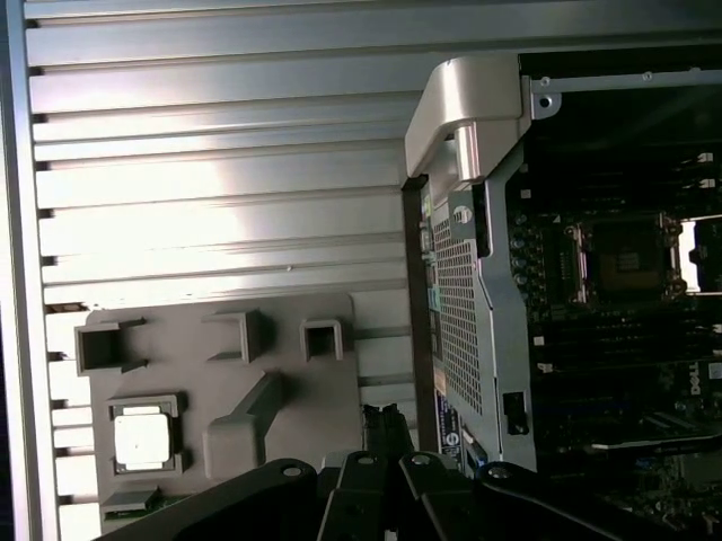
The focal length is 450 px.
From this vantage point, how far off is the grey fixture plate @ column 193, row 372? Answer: Roughly 36.5 cm.
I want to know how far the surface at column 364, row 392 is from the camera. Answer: About 37.3 cm from the camera.
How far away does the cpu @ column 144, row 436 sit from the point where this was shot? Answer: 34.8 cm, roughly.
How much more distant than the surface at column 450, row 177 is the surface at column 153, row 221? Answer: 10.7 cm behind.
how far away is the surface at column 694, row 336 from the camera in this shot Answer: Estimated at 35.9 cm.
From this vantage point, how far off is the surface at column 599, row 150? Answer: Roughly 36.0 cm from the viewpoint.
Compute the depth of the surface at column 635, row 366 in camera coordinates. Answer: Roughly 36.0 cm from the viewpoint.
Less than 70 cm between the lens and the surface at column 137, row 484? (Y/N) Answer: Y
